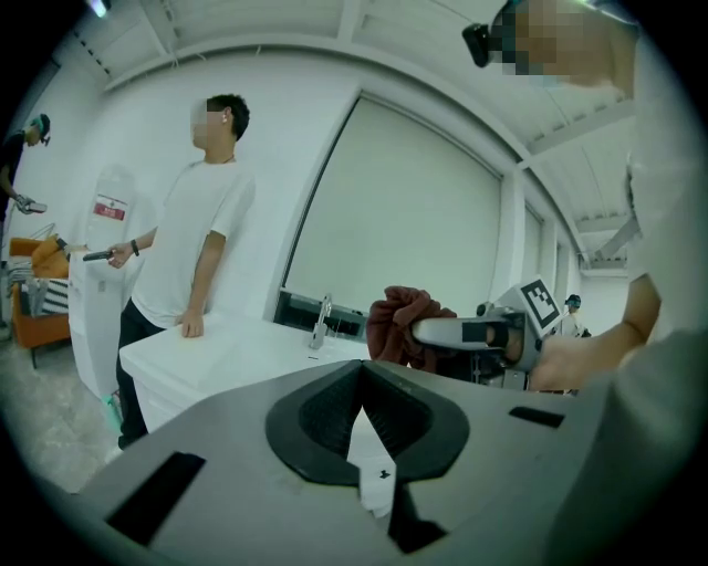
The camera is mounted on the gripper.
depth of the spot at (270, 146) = 25.7 in
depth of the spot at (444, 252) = 41.7 in
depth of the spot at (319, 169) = 33.9 in
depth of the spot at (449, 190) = 42.2 in
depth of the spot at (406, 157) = 39.2 in
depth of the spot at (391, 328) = 7.6 in
